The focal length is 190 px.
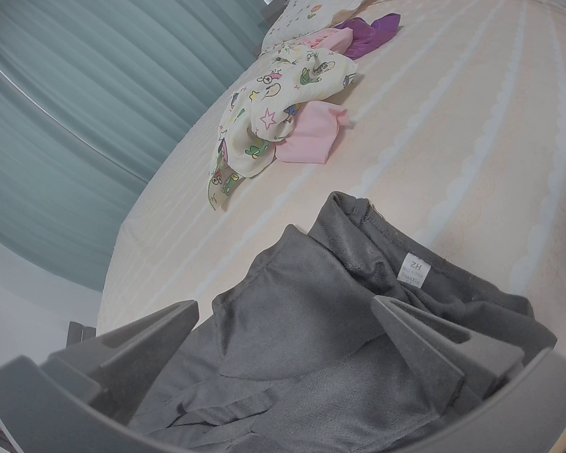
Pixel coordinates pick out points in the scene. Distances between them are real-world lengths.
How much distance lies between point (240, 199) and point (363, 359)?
0.26 metres

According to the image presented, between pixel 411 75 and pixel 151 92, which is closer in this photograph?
pixel 411 75

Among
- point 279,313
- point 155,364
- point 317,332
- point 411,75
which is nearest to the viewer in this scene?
point 155,364

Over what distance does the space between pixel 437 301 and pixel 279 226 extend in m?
0.17

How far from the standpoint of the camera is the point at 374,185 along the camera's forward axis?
17.1 centimetres

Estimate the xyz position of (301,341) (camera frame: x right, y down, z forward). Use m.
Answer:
(0.014, 0.085, 0.129)

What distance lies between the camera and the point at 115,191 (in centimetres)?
124.7

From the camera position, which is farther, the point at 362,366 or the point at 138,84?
the point at 138,84

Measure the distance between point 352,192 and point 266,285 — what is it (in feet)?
0.42

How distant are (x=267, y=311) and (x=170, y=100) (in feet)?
5.08

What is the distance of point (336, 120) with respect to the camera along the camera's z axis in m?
0.20

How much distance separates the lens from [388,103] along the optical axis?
197 millimetres

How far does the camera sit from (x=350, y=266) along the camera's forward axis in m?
0.14

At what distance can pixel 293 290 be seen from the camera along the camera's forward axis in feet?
0.53

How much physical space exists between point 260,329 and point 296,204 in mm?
138

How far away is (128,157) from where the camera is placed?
1.15 m

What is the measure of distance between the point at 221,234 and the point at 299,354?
0.680 feet

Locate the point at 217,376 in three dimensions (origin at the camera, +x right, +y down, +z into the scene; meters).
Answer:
(-0.067, 0.159, 0.166)

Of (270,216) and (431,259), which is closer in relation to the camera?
(431,259)

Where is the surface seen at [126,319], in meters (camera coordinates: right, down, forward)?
(-0.418, 0.262, 0.396)

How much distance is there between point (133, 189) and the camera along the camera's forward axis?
1.32 m

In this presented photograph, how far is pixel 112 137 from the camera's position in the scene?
1004 millimetres

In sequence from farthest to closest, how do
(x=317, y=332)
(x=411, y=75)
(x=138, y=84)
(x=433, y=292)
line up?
(x=138, y=84) > (x=411, y=75) > (x=317, y=332) > (x=433, y=292)
